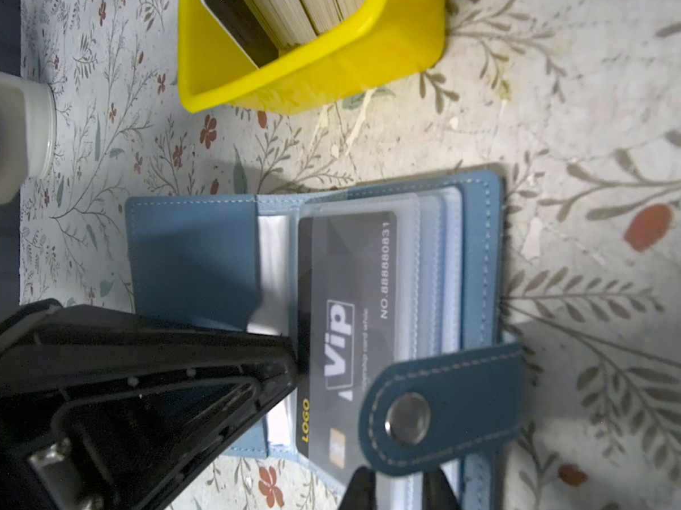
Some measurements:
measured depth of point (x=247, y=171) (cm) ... 19
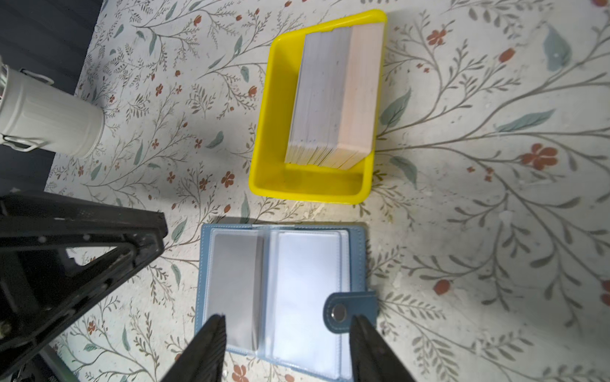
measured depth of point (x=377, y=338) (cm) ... 8
